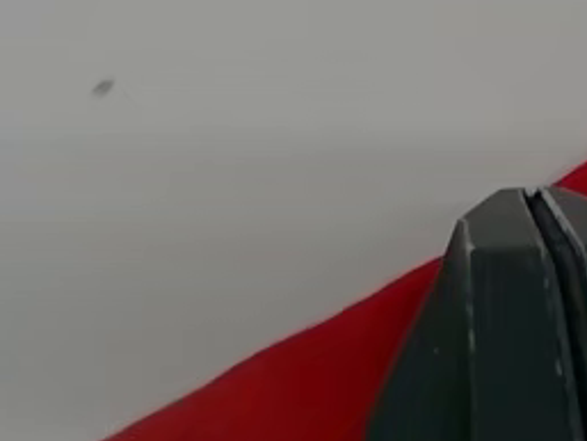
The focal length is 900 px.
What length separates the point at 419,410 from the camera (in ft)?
0.209

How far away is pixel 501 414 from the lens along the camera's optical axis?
0.194 feet

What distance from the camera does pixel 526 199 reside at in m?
0.085

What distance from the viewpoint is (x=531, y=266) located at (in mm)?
70

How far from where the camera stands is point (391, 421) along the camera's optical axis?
0.208 ft

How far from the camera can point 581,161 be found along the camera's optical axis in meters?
0.113

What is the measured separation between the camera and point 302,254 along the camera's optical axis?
0.112 meters

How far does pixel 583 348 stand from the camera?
2.51 inches

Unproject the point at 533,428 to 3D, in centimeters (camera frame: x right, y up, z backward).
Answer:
(1.6, -1.4, -5.8)

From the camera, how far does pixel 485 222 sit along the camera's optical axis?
0.078 metres
